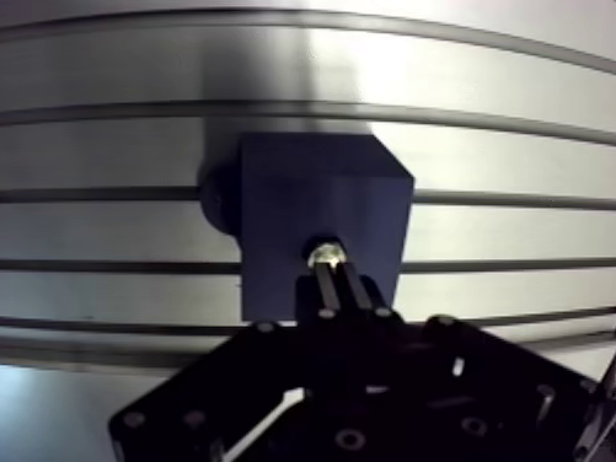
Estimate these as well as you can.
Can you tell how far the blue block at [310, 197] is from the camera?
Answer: By my estimate, the blue block at [310, 197] is 19.6 cm from the camera.
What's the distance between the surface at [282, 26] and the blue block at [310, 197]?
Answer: distance from the surface at [282, 26] to the blue block at [310, 197] is roughly 9.8 cm
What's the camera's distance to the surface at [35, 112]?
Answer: The camera is separated from the surface at [35, 112] by 23.2 cm.
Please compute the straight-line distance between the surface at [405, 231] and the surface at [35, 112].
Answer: The vector from the surface at [405, 231] to the surface at [35, 112] has a length of 21.2 cm.
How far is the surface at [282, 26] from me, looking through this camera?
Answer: The picture puts the surface at [282, 26] at a depth of 22.8 cm.
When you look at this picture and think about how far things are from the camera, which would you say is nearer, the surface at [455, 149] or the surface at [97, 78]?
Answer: Between the surface at [455, 149] and the surface at [97, 78], the lens is nearest to the surface at [97, 78].
